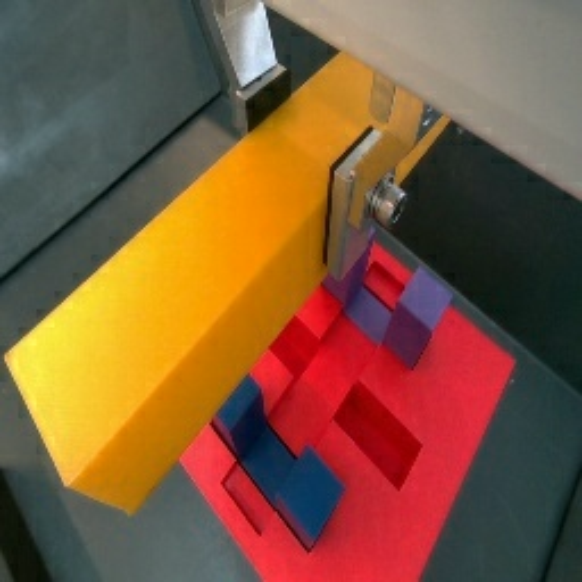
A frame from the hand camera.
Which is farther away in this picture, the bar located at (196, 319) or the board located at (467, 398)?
board
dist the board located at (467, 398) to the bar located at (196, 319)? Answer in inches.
10.4
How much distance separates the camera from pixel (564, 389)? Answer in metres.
0.343
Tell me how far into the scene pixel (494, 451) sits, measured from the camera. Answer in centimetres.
32.2
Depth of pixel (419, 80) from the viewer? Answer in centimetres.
6.2
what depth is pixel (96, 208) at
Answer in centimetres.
44.4
